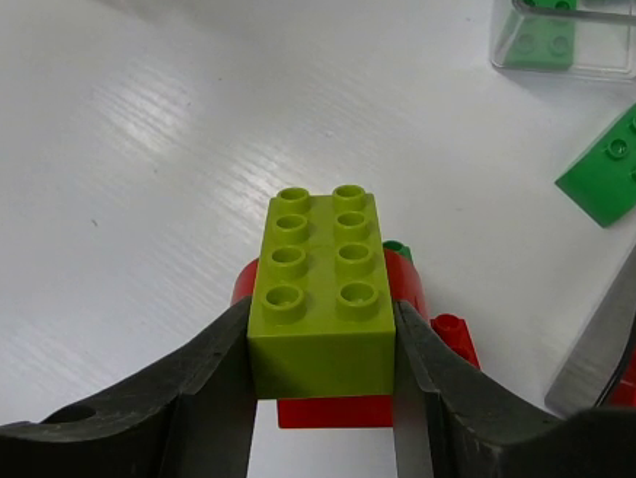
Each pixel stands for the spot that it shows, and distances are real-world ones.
* **pixel (569, 279)–pixel (553, 280) distance:** 0.008 m
* **pixel (101, 404) → pixel (179, 61) length:** 0.244 m
* **nearest to cam (pixel (101, 404)|pixel (339, 194)):** pixel (101, 404)
